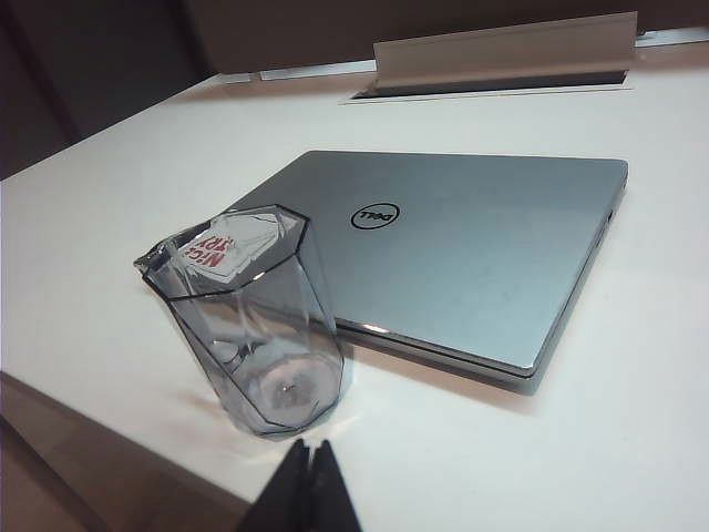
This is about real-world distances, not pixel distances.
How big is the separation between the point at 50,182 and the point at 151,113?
11.92 inches

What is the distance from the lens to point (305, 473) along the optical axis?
9.9cm

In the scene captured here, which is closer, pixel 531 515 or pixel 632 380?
pixel 531 515

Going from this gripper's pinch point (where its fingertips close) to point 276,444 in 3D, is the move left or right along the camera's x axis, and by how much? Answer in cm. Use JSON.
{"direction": "left", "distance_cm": 3.5}

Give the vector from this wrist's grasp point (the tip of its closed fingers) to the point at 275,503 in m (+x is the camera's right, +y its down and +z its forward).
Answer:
(-0.005, 0.001, -0.016)

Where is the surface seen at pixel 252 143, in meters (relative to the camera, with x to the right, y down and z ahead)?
(-0.151, -0.168, 0.702)

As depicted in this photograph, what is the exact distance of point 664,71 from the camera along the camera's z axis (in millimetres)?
572

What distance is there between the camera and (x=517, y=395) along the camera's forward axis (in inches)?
10.12

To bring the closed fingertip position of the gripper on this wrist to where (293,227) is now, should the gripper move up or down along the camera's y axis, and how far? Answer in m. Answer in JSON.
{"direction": "up", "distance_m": 0.057}

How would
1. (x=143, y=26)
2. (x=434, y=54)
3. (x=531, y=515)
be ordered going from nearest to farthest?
1. (x=531, y=515)
2. (x=434, y=54)
3. (x=143, y=26)

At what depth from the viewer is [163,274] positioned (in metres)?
0.250

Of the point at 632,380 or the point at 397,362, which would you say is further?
the point at 397,362

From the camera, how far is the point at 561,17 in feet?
2.199

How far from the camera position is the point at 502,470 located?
22.6 centimetres

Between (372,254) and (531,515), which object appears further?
(372,254)

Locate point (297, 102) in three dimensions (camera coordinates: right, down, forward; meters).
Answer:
(-0.104, -0.265, 0.828)

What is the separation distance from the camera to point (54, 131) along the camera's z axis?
99.0 centimetres

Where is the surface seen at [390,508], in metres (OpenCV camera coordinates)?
(0.013, 0.108, 0.223)

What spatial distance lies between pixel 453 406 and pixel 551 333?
2.48 inches

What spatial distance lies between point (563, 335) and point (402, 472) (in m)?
0.119

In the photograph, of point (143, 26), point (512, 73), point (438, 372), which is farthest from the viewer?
point (143, 26)

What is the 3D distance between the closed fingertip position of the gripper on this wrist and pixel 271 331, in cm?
14.2

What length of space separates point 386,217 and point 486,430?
7.78 inches

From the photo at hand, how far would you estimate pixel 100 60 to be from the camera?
3.382 feet

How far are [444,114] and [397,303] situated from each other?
386 millimetres

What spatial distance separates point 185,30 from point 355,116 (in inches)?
26.67

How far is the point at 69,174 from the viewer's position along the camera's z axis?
0.787m
